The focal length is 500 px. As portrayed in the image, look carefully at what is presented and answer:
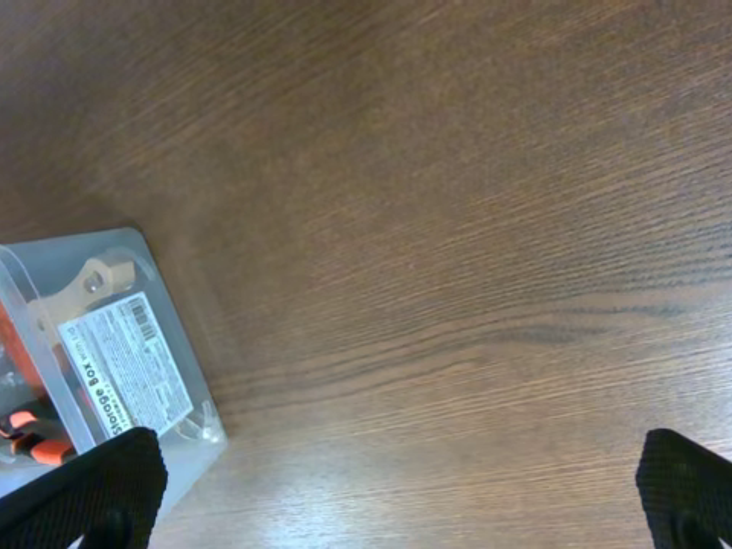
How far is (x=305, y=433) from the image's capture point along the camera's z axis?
12.82 inches

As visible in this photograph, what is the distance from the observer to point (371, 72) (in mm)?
243

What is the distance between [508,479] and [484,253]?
134 mm

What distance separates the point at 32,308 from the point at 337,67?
0.189 metres

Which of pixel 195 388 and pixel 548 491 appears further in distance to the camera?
pixel 195 388

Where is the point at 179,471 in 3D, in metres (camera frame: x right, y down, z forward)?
(-0.112, 0.119, 0.306)

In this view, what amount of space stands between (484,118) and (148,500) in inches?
7.97

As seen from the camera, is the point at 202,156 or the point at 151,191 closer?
the point at 202,156

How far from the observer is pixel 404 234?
0.261 metres

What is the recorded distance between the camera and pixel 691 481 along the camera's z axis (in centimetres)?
7.5

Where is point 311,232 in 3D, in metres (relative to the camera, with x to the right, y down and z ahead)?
(-0.030, -0.024, 0.281)

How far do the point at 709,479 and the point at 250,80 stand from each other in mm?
265

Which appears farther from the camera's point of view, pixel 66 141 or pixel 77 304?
pixel 66 141

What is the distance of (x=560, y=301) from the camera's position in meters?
0.240

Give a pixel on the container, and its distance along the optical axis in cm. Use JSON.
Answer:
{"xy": [145, 290], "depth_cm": 31.5}

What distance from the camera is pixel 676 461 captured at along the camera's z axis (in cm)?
7.9

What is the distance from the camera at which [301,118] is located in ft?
0.866

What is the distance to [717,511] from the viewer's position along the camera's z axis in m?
0.069
